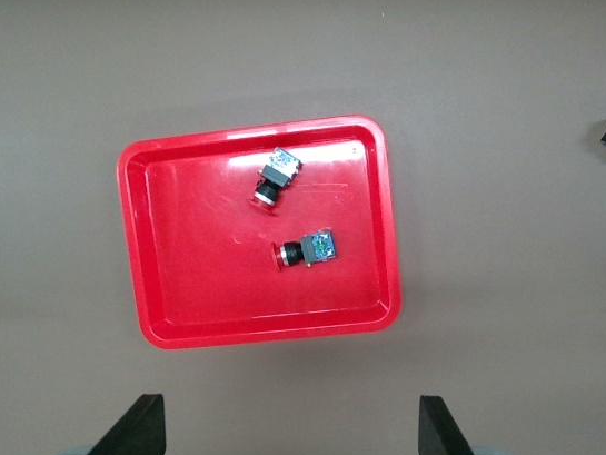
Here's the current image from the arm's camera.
the depth at the spot at (32, 318), in cm?
Approximately 59.0 centimeters.
How far does the camera sit from the glossy red tray near (157, 304), in cm?
Approximately 56.1 centimeters.
Estimate how far from the lens the spot at (569, 282) is. Give it in cm.
Approximately 52.8 centimeters.
What's the z-distance of the spot at (562, 248) from the camera, in cm?
Approximately 52.7 centimeters.
